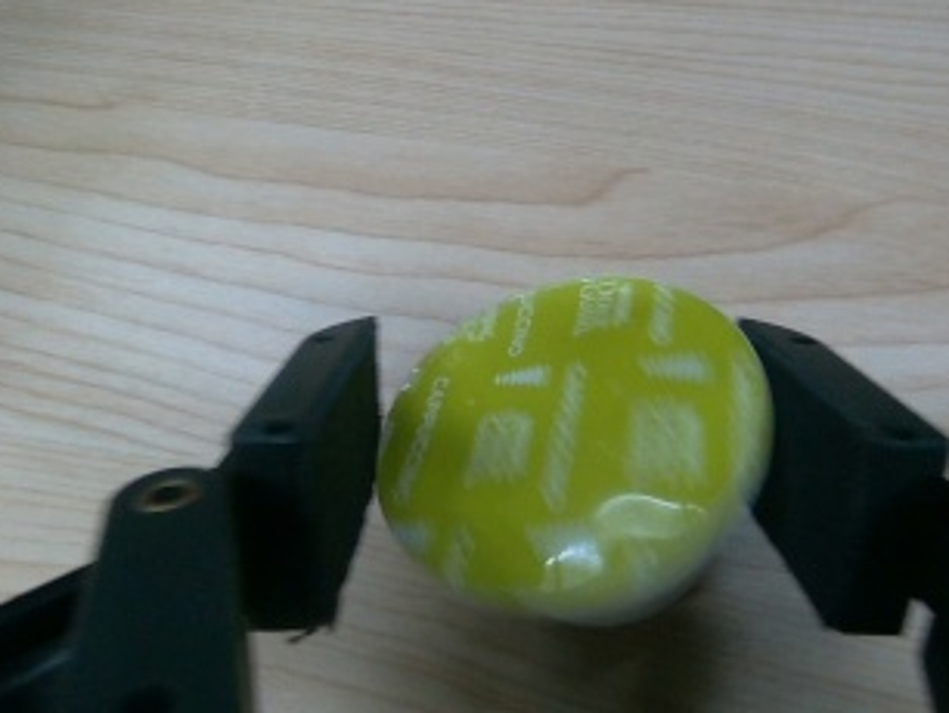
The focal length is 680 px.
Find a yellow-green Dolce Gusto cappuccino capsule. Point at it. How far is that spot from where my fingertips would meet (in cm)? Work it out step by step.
Where the fingertips would meet: pixel (539, 379), depth ≈ 11.2 cm
Yellow-green Dolce Gusto cappuccino capsule: pixel (575, 441), depth ≈ 7.7 cm
Ahead = object depth − fingertip depth = 7.7 − 11.2 = -3.5 cm
Right of the fingertips ≈ 0.1 cm
Down from the fingertips ≈ 0.5 cm
Straight-line distance = √(ahead² + right² + down²) = √((-3.5)² + 0.1² + 0.5²) = 3.5 cm
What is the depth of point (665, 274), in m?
0.142
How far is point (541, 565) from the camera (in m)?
0.071
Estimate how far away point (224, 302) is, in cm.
14.3
